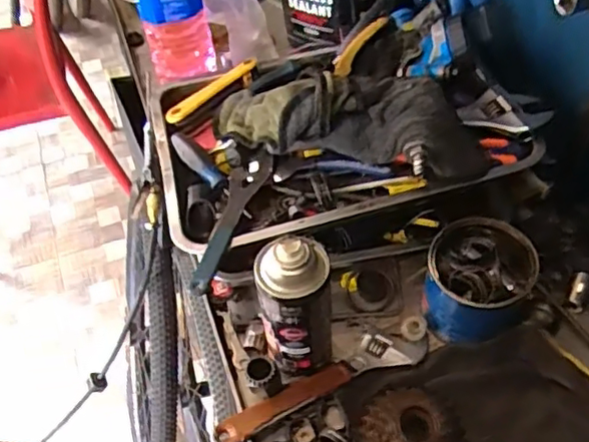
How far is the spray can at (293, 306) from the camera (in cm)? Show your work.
Edge pixels: (292, 234), (293, 378)
Physical size ≈ 13.2 cm
Apparent size = √((293 − 292)² + (378 − 234)²) = 144 px
Focal length ≈ 630 px
Depth = focal length × physical size / apparent size = 630 × 13.2 / 144 = 57.8 cm
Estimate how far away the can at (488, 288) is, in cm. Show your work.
Edge pixels: (481, 217), (481, 341)
Physical size ≈ 12.5 cm
Apparent size = 341 − 217 = 124 px
Depth = focal length × physical size / apparent size = 630 × 12.5 / 124 = 63.5 cm
